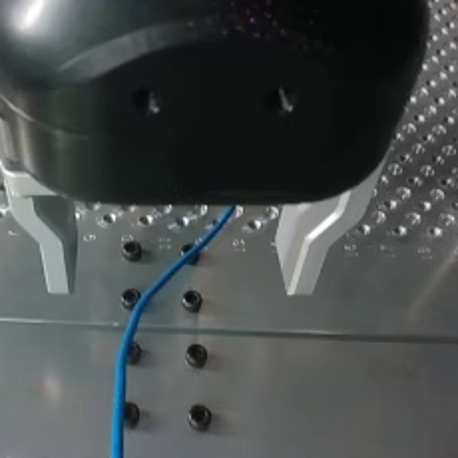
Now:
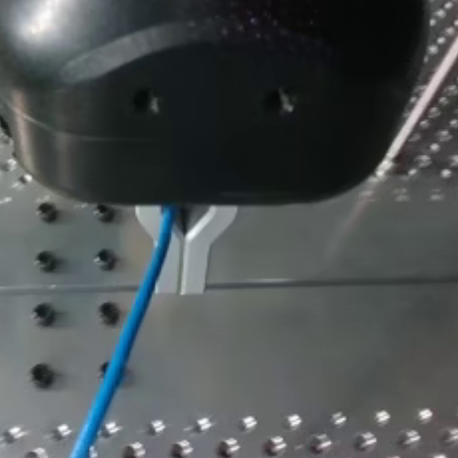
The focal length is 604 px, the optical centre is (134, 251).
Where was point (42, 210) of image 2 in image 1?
[128, 249]
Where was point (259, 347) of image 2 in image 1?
[355, 401]
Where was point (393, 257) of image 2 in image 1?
out of view
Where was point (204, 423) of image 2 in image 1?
out of view
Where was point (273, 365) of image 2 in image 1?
[371, 421]
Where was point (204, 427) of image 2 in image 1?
out of view
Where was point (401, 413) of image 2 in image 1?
out of view
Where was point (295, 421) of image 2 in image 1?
out of view
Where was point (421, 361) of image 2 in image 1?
out of view
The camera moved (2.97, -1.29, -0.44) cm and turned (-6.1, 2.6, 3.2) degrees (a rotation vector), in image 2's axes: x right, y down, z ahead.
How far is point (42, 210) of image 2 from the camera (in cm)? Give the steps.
Match in image 1: (128, 249)
Lens distortion: small
With the camera's turn undone = (128, 249) rotated by (6.1, -2.6, -3.2) degrees = (99, 186)
Parallax in x = 99 − 42 = 57 px
Pixels from centre = 99 − 134 = -35 px
Depth = (focal length × move right − pixels from centre × move ahead) ÷ parallax = (604 × 2.97 − (-35) × (-0.44)) ÷ 57 = (1793.88 − 15.4) ÷ 57 = 1778.48 ÷ 57 = 31.2 cm
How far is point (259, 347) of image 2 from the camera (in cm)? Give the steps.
Match in image 1: (355, 401)
Lens distortion: small
With the camera's turn undone = (355, 401) rotated by (6.1, -2.6, -3.2) degrees = (326, 321)
Parallax in x = 326 − 259 = 67 px
Pixels from centre = 326 − 134 = 192 px
Depth = (focal length × move right − pixels from centre × move ahead) ÷ parallax = (604 × 2.97 − 192 × (-0.44)) ÷ 67 = (1793.88 − (-84.48)) ÷ 67 = 1878.36 ÷ 67 = 28.0 cm
